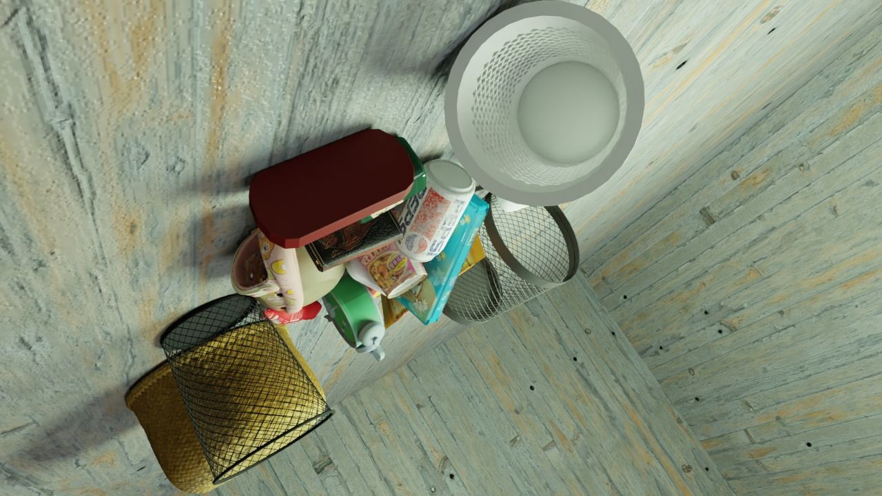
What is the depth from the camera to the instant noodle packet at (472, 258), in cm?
110.9
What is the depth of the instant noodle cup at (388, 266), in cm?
96.1
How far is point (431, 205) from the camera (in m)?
0.846
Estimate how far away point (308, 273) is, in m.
0.901
